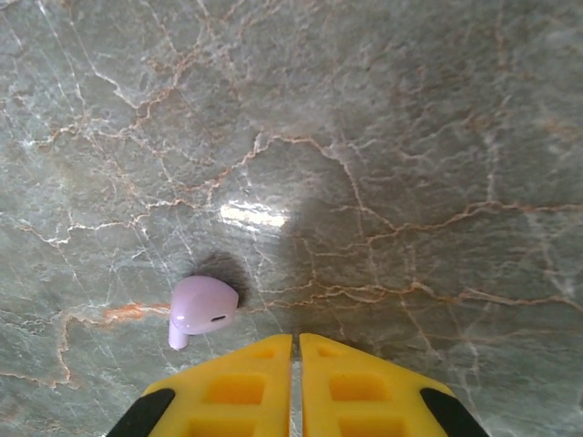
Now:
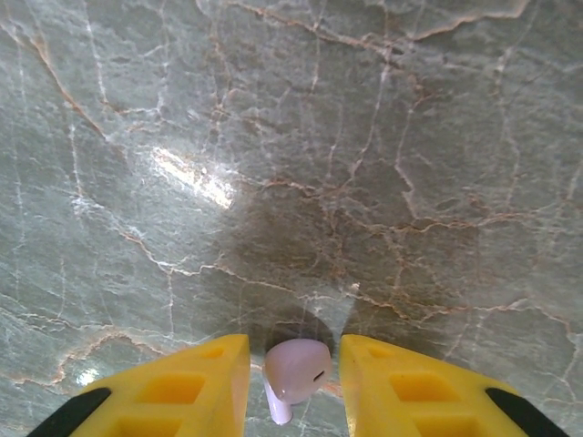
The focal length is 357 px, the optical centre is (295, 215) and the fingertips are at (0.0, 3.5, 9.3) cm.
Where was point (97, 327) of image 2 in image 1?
[57, 316]
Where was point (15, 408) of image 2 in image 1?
[65, 412]
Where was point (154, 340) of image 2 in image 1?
[87, 312]
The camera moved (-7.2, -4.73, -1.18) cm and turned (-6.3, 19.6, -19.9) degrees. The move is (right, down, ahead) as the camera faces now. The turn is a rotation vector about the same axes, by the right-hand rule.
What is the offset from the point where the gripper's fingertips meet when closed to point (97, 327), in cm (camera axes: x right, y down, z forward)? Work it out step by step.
Match in image 1: (57, 316)
Lens distortion: small
Without the rotation = (57, 316) rotated by (6.3, -19.6, 19.9) degrees = (-200, 161)
Shift in x = -200 - 97 = -297 px
Pixels from centre = -200 - 295 = -495 px
Depth = (focal length * move right - pixels from centre * move ahead) / shift = (357 * (-7.2) - (-495) * (-1.18)) / (-297) = (-2570.4 - 584.1) / (-297) = -3154.5 / (-297) = 10.6 cm
Right of the camera = (x - centre x) * depth / focal length = (97 - 295) * 10.6 / 357 = -5.9 cm
Down from the camera = (y - centre y) * depth / focal length = (327 - 215) * 10.6 / 357 = 3.3 cm
From the fingertips = (right, down, depth) - fingertips = (-5.9, 3.3, 10.6) - (0.0, 3.5, 9.3) = (-5.9, -0.2, 1.3) cm
Would the fingertips close on that exact spot? no
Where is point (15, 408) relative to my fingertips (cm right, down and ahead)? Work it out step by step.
Match in image 1: (65, 412)
Lens distortion: small
Without the rotation = (65, 412) rotated by (6.3, -19.6, 19.9) degrees = (-223, 287)
Shift in x = -223 - 15 = -238 px
Pixels from centre = -223 - 295 = -518 px
Depth = (focal length * move right - pixels from centre * move ahead) / shift = (357 * (-7.2) - (-518) * (-1.18)) / (-238) = (-2570.4 - 611.24) / (-238) = -3181.64 / (-238) = 13.4 cm
Right of the camera = (x - centre x) * depth / focal length = (15 - 295) * 13.4 / 357 = -10.5 cm
Down from the camera = (y - centre y) * depth / focal length = (408 - 215) * 13.4 / 357 = 7.2 cm
From the fingertips = (right, down, depth) - fingertips = (-10.5, 7.2, 13.4) - (0.0, 3.5, 9.3) = (-10.5, 3.7, 4.1) cm
Would the fingertips close on that exact spot? no
